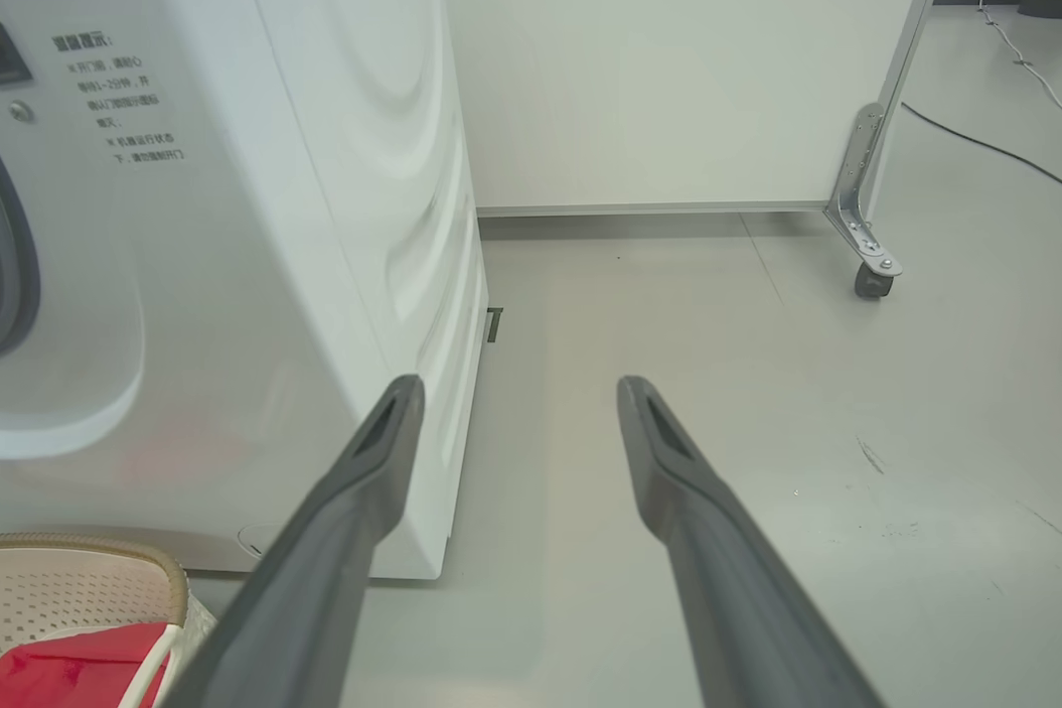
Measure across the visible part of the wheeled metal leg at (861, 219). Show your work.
Real size ≈ 25.6 cm
Edge pixels: (852, 131), (869, 298)
Size in the image = √((869 − 852)² + (298 − 131)²) = 168 px
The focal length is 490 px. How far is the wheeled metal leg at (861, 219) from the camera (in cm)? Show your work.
Depth = focal length × real size / size in the image = 490 × 25.6 / 168 = 74.7 cm
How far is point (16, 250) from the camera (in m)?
0.248
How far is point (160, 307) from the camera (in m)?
0.243
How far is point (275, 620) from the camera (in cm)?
5.9
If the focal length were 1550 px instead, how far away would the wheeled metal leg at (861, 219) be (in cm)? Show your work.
Depth = focal length × real size / size in the image = 1550 × 25.6 / 168 = 236.2 cm
